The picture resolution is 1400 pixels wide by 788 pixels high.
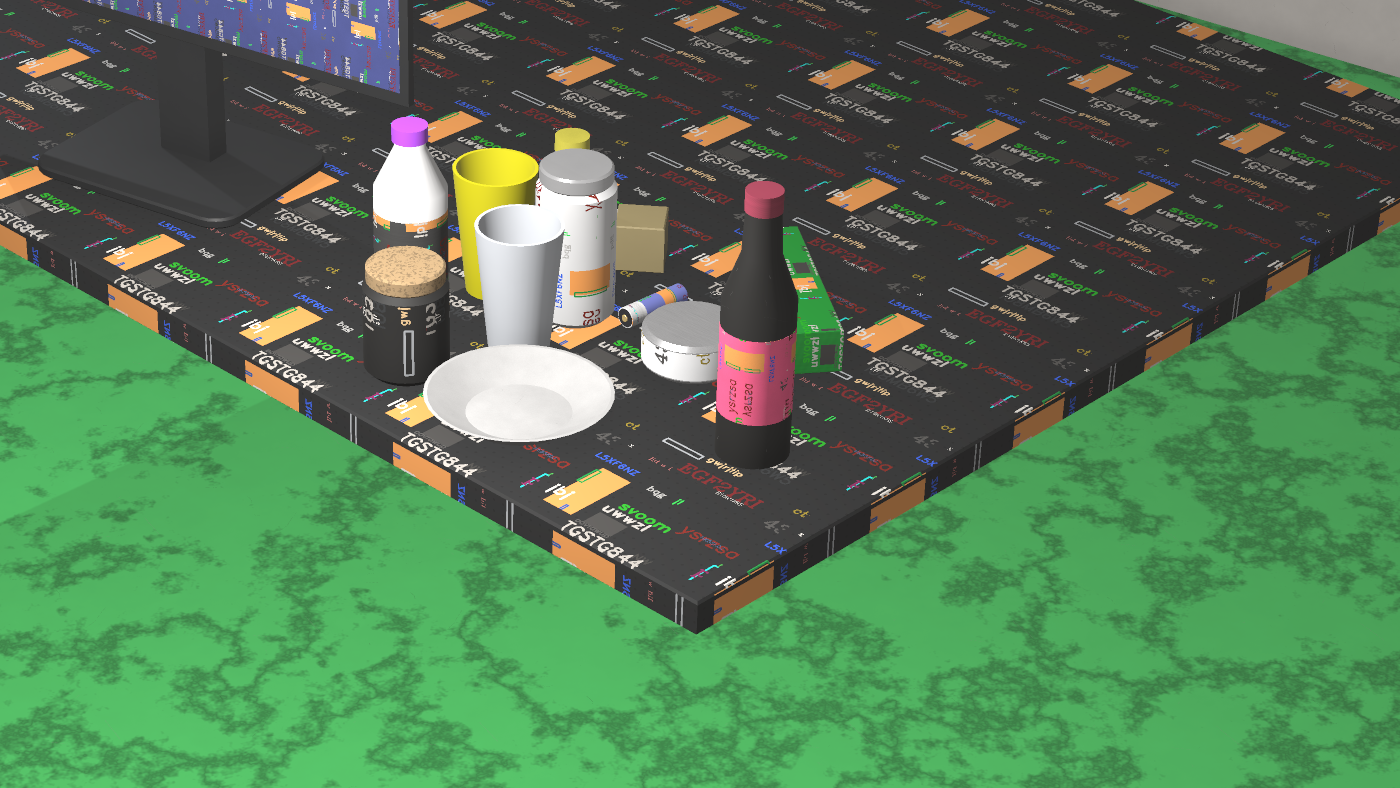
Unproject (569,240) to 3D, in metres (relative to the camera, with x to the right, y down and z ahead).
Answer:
(-0.108, -0.127, 2.761)

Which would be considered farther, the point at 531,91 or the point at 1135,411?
the point at 1135,411

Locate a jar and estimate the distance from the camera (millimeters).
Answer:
(586, 233), 2759 millimeters

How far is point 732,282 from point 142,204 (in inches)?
26.01

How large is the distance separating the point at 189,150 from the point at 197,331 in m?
0.298

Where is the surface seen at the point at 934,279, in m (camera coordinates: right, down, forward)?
(0.204, -0.099, 2.906)

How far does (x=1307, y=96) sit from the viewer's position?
325.2 centimetres

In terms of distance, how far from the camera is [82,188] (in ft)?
9.837

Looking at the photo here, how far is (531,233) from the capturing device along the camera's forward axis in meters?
2.765

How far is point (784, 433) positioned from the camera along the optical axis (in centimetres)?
262.4

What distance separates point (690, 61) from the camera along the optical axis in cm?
327.3

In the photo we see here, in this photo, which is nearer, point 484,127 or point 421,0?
point 484,127

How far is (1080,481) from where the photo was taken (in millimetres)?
3950

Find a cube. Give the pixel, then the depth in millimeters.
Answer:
(641, 238), 2881 millimeters

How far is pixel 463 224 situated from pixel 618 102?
0.414 meters

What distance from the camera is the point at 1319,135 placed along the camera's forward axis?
317.8 cm

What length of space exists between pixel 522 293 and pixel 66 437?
1381mm

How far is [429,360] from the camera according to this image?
270.7 centimetres

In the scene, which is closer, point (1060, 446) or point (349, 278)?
point (349, 278)
